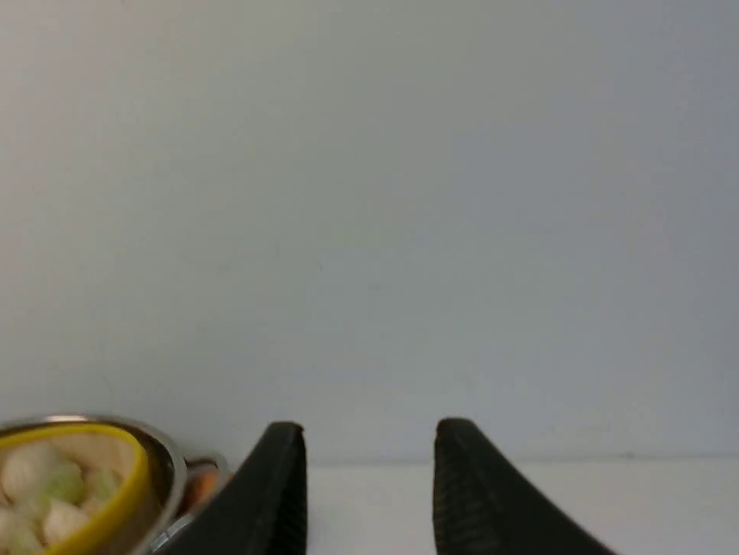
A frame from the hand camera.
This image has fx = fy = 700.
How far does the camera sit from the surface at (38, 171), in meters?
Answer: 0.568 m
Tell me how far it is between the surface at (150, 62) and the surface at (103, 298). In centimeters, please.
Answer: 20.5 cm
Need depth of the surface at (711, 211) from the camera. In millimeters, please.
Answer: 541 mm
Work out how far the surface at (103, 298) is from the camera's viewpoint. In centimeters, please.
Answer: 60.1 cm
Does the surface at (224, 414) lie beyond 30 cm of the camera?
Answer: Yep
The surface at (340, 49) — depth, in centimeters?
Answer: 52.0 cm
